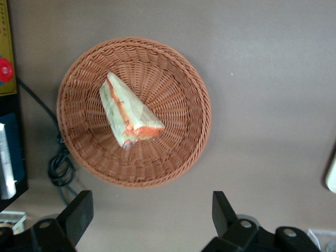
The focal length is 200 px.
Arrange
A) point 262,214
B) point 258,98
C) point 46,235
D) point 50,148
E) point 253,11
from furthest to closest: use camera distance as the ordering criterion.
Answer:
point 262,214
point 50,148
point 258,98
point 253,11
point 46,235

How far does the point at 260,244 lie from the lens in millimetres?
98

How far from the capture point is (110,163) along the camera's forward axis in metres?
0.44

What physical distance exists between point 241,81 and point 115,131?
0.27 meters

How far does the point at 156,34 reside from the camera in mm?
392

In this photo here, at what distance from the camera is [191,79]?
35.9 centimetres

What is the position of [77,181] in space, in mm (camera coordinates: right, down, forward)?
(-221, 127, 489)

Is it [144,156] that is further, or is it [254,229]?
[144,156]

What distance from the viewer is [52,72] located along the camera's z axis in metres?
0.42

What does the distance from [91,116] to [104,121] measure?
2.8 centimetres

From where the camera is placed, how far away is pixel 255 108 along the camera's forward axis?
430mm

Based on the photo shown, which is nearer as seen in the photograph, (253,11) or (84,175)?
(253,11)

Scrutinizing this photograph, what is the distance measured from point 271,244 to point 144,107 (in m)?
0.32

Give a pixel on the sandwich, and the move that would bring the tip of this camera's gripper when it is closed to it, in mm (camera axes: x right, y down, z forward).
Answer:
(128, 112), offset (-54, -78, 165)

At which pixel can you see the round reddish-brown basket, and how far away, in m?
(178, 79), 0.395 m

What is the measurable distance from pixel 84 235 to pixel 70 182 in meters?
0.17

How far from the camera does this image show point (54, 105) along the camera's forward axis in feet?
1.43

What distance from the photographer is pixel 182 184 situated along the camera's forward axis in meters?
0.49

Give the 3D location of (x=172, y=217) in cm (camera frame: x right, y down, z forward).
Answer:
(0.8, 22.5, 51.5)
